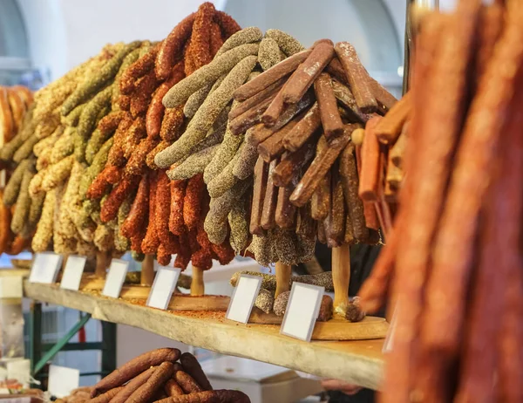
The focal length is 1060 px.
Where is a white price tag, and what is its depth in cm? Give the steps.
Position in the image: (302, 310)
Endpoints: (294, 337), (310, 285)
Apparent span = sqrt((310 - 294)^2 + (337 - 285)^2) = 54 px
True span ≈ 10.3 cm
Depth = focal length * true span / apparent span = 1060 * 10.3 / 54 = 202.2 cm
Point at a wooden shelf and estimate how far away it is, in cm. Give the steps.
Position in the image: (230, 336)
Endpoints: (23, 286), (382, 370)
Apparent span = sqrt((382 - 23)^2 + (370 - 286)^2) = 369 px
True span ≈ 73.6 cm
Depth = focal length * true span / apparent span = 1060 * 73.6 / 369 = 211.4 cm
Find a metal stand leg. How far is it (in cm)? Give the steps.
Position in the image: (35, 332)
Endpoints: (33, 366), (36, 302)
Apparent span = sqrt((36 - 33)^2 + (366 - 302)^2) = 64 px
True span ≈ 20.1 cm
Depth = focal length * true span / apparent span = 1060 * 20.1 / 64 = 332.9 cm
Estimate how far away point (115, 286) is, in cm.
268.8
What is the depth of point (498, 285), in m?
1.345
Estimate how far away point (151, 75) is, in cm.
254.2
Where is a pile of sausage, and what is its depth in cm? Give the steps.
Position in the image: (232, 140)
Endpoints: (225, 43), (239, 252)
Apparent span = sqrt((239 - 225)^2 + (252 - 43)^2) = 209 px
True span ≈ 44.0 cm
Depth = focal length * true span / apparent span = 1060 * 44.0 / 209 = 223.2 cm
